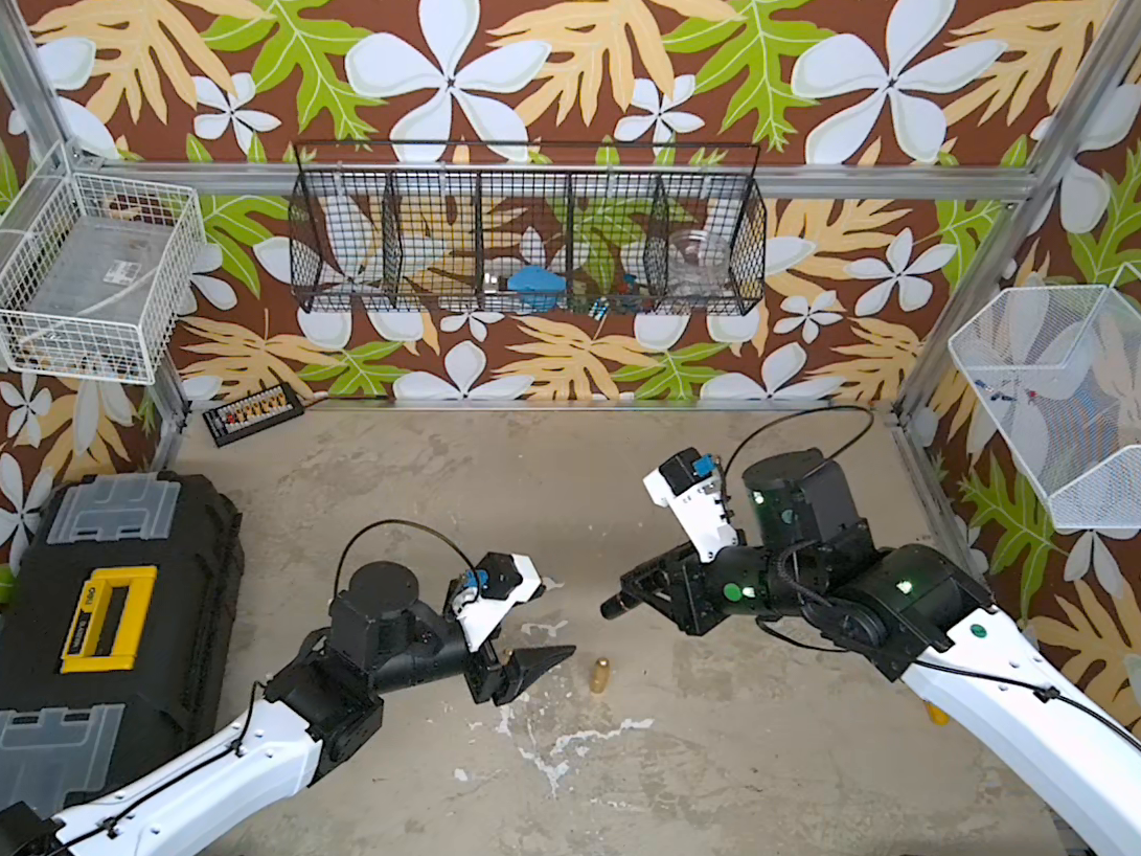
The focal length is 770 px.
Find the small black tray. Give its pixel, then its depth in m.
(246, 413), 1.192 m
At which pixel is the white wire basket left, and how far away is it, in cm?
(91, 283), 86.9 cm
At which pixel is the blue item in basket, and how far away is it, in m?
(540, 288), 0.956 m
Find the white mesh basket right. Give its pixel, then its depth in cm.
(1124, 417), 82.5 cm
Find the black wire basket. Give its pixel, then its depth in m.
(435, 228), 0.995 m
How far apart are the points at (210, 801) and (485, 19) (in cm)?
79.4
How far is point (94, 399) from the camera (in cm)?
104.8
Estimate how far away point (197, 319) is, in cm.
113.9
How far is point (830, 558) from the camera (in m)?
0.542
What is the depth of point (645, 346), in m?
1.182
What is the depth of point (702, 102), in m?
0.889
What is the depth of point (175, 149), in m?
0.936
